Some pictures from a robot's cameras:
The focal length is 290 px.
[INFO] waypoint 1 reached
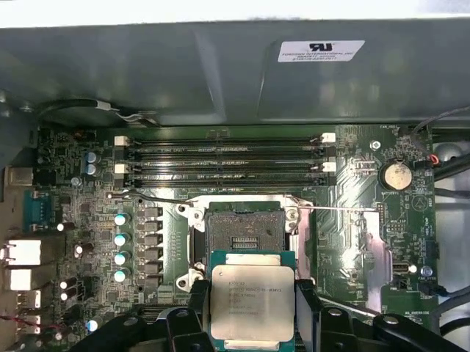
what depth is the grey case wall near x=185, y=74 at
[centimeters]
I'd say 13.5 centimetres.
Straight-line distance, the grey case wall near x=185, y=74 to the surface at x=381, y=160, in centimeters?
Roughly 16.2 centimetres.
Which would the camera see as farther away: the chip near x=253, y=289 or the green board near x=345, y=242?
The green board is further away.
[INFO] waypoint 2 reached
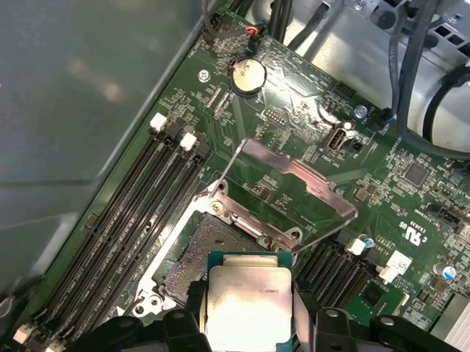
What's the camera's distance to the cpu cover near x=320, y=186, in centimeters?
The cpu cover near x=320, y=186 sits about 18.4 centimetres away.
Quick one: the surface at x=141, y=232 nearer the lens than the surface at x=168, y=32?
no
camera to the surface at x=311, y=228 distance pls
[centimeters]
Around 18.4 centimetres.
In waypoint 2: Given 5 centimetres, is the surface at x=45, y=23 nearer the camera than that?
no
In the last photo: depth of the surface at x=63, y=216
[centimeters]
Maybe 16.8 centimetres.
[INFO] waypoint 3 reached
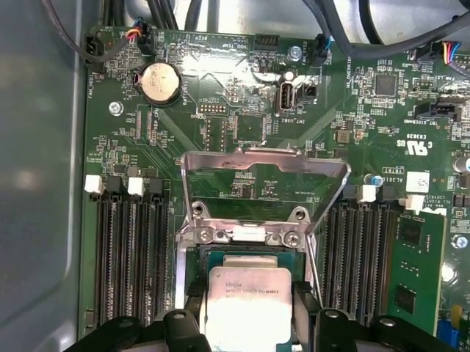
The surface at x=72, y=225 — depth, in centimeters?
The surface at x=72, y=225 sits about 15.1 centimetres away.
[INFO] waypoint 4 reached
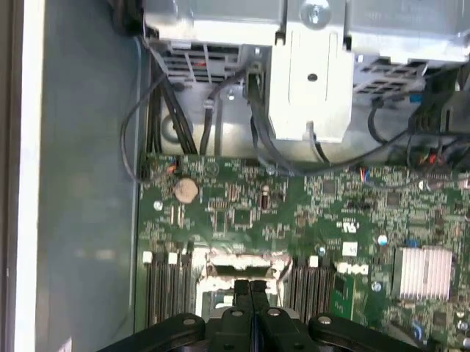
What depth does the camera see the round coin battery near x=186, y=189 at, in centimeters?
It's 24.2 centimetres away.
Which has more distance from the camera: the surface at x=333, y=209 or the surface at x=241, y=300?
It's the surface at x=333, y=209.
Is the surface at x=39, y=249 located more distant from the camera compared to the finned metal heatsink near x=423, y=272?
no
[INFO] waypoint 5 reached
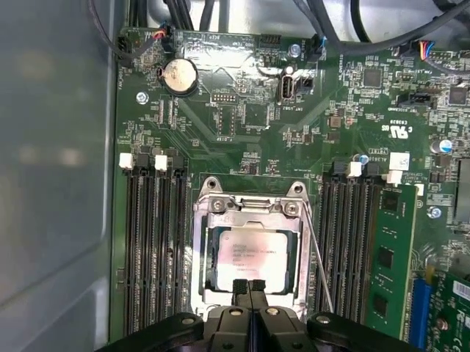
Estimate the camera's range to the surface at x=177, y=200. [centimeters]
Around 18.5 centimetres.
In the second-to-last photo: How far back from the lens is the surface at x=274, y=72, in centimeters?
That's 16.5 centimetres.
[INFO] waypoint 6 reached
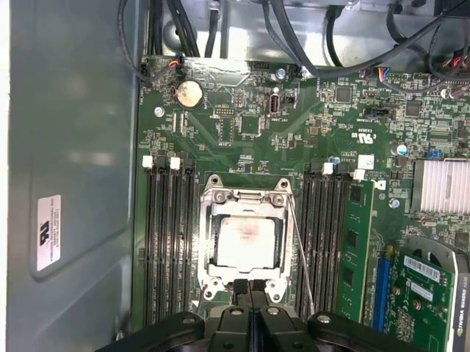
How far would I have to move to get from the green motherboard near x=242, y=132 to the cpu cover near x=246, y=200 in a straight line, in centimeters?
Around 5.4 centimetres, point to point.
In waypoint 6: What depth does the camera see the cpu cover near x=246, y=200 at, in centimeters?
Roughly 23.0 centimetres from the viewpoint.
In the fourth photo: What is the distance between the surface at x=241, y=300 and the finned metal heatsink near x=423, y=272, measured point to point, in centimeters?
Somewhere around 20.4 centimetres.
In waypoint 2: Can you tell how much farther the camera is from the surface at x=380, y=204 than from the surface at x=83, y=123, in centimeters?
Something like 5.5 centimetres.
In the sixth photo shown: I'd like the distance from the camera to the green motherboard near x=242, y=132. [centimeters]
Close to 23.2 centimetres.
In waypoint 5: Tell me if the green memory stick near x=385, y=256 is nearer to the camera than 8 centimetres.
no
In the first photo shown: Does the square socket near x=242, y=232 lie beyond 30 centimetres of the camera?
no
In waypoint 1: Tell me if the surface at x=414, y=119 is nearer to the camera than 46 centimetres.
yes
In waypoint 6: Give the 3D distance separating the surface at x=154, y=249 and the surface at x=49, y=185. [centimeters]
Approximately 12.5 centimetres.
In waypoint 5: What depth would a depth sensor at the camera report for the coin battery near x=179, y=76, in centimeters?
Maybe 17.7 centimetres.
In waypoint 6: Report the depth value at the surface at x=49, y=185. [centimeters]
Around 12.3 centimetres.
